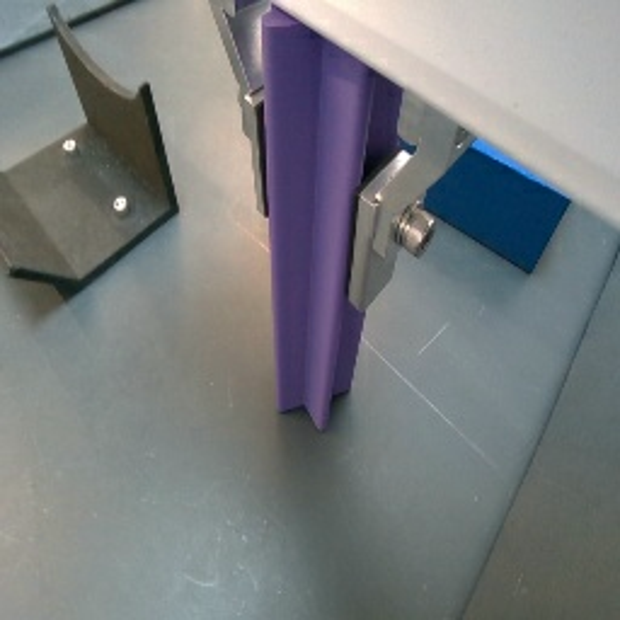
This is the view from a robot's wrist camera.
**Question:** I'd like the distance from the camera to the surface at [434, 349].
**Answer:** The distance from the camera to the surface at [434, 349] comes out to 8.9 inches.

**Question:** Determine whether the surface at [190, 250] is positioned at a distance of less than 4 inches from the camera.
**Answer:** No.

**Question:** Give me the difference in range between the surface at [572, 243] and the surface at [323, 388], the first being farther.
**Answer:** The additional distance from the camera to the surface at [572, 243], beyond the surface at [323, 388], is 3.7 inches.

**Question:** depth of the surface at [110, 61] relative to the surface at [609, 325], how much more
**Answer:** The surface at [110, 61] is farther from the camera than the surface at [609, 325] by 6.4 inches.

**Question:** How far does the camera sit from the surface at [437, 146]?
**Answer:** The camera is separated from the surface at [437, 146] by 3.7 inches.

